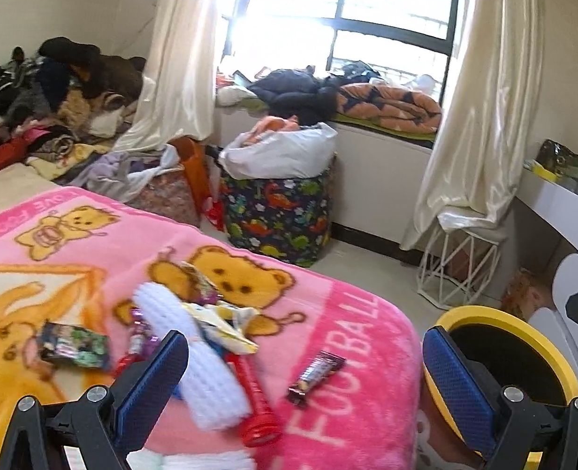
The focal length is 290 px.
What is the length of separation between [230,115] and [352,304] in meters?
1.587

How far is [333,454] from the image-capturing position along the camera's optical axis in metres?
0.185

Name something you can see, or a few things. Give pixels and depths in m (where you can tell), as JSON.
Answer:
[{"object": "yellow-white wrapper", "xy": [222, 325], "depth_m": 0.238}, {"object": "pink bear blanket", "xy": [339, 430], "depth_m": 0.208}, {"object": "white wire stool", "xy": [457, 266]}, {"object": "white foam net sleeve", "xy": [208, 374]}, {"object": "bin", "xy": [508, 318], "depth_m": 0.346}, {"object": "dinosaur-print basket", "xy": [278, 219], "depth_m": 1.214}]

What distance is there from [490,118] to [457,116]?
0.153 m

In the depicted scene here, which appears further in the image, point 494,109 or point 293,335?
point 494,109

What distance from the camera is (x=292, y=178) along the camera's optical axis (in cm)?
112.3

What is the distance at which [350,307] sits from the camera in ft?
1.207

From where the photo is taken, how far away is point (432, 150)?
1240 millimetres

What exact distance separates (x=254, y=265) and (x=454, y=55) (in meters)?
1.636

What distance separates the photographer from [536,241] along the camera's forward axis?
109.3 centimetres

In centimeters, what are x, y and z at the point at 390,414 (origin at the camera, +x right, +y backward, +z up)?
(9.9, -23.3, -17.6)

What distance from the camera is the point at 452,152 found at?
1.136 meters

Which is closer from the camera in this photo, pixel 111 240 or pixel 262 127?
pixel 111 240

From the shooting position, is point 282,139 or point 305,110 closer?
point 282,139

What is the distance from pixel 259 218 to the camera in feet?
4.076

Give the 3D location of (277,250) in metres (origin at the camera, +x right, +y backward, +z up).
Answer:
(-0.052, -1.298, -0.069)

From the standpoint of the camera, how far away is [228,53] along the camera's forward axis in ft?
6.921

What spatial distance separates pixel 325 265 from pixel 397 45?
172.3cm
